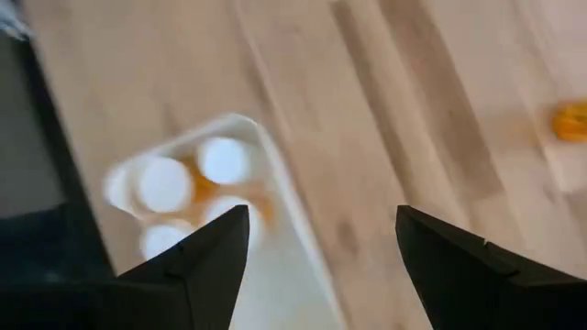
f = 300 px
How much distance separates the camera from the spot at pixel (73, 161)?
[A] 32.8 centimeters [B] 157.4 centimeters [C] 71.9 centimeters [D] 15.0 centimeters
A
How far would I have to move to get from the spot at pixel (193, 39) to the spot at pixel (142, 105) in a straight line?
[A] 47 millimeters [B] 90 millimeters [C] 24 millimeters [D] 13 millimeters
B
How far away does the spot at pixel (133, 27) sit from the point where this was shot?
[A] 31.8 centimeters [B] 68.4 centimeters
A
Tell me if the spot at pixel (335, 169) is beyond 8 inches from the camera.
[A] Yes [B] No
A
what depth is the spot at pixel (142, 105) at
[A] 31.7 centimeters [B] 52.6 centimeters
A
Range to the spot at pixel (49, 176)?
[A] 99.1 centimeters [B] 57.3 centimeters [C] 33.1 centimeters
C
